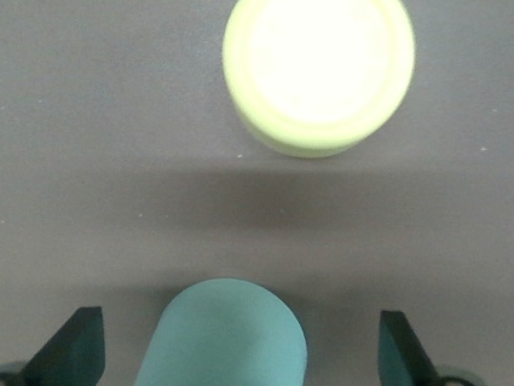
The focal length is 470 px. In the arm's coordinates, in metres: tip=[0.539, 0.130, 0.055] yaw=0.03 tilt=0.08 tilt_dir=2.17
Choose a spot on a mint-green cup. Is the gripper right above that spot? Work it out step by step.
Mint-green cup: at (227, 355)
Where the gripper would land: (259, 270)
Offset right in the image: about -0.007 m
Offset up in the image: about -0.014 m
Image right, in the arm's axes = (cos(yaw), sin(yaw)) = (cos(0.03), sin(0.03)) = (1.000, 0.030)
Image up, in the arm's axes = (-sin(yaw), cos(yaw)) = (-0.030, 1.000)
Move = offset right * image right + offset up * image up = -0.007 * (1.000, 0.030) + (-0.014) * (-0.030, 1.000) = (-0.007, -0.014) m
Goal = tip + move = (0.539, 0.130) + (-0.007, -0.014) = (0.532, 0.116) m
Length of the move = sqrt((-0.007)^2 + (-0.014)^2) = 0.016 m
Lined up (within 0.02 m)? 0.016 < 0.02, so yes
